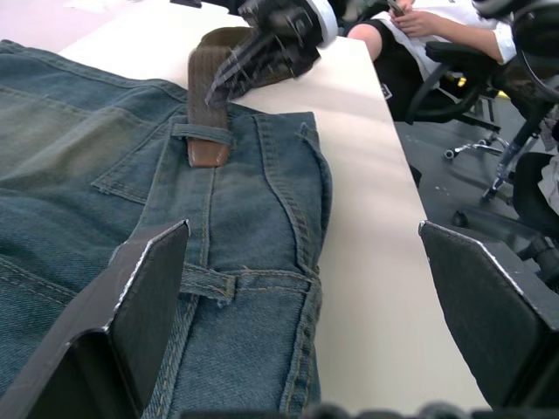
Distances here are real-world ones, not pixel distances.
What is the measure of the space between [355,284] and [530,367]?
149mm

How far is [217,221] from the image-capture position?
0.646 feet

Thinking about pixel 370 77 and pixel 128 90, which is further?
pixel 370 77

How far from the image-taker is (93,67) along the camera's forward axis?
0.36m

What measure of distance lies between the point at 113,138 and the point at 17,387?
25.1cm

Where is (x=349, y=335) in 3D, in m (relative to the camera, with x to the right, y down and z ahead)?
(0.037, 0.068, 0.183)

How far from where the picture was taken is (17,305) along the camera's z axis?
15.6 cm

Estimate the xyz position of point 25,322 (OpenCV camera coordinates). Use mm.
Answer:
(-112, 51, 151)

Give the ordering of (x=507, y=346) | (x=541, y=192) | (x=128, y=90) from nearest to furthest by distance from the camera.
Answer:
1. (x=507, y=346)
2. (x=128, y=90)
3. (x=541, y=192)

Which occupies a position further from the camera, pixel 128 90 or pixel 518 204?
pixel 518 204

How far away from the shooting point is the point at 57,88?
31.5cm

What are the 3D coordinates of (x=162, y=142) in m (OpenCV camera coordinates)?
(-0.093, -0.051, 0.274)

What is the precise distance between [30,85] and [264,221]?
10.62 inches

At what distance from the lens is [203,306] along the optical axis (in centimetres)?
15.3

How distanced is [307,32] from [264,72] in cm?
5.1

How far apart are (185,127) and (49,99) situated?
136mm

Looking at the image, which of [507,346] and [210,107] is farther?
[210,107]

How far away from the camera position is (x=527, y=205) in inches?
39.08

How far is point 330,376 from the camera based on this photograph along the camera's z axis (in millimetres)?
166

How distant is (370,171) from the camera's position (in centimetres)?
30.2

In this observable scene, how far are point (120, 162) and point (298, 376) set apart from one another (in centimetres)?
19.7

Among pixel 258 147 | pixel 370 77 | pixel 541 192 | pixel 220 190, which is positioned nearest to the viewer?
pixel 220 190

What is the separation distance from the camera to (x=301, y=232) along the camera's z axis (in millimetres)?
194
